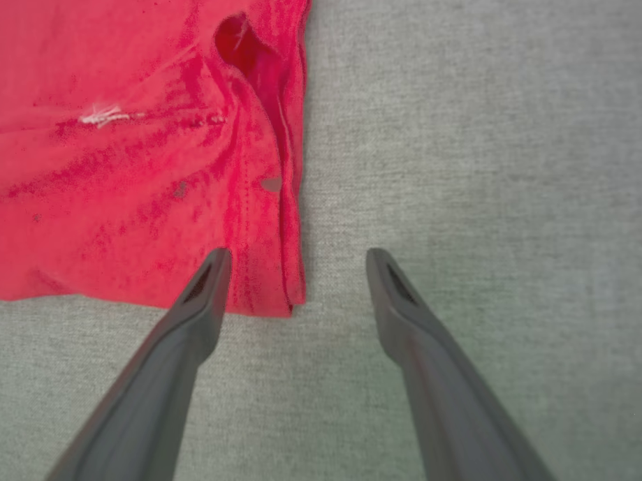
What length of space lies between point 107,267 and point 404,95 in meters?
0.135

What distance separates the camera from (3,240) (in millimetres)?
143

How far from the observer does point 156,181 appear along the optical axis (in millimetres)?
134

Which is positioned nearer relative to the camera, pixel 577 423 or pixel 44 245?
pixel 577 423

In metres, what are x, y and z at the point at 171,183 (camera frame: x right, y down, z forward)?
(-0.060, -0.023, 0.132)

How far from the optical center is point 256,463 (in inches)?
4.87

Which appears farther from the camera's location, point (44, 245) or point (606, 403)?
point (44, 245)

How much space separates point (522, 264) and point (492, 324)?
0.022m

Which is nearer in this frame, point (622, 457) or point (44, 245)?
point (622, 457)

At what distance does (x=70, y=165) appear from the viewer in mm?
137

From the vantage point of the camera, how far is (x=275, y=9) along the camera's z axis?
5.23 inches

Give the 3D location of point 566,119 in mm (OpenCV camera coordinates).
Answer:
(84, -42, 122)

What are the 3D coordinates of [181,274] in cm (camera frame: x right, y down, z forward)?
(-5.4, 1.3, 12.9)

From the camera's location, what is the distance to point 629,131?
119mm

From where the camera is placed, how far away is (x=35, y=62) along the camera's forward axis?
0.509 ft

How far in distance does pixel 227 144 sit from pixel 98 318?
9.1cm

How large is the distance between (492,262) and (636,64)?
87 millimetres

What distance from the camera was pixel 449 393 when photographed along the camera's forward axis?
2.58 inches

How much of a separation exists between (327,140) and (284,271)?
0.169 ft

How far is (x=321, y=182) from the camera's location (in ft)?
0.421

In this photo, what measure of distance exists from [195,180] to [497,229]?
0.364 ft
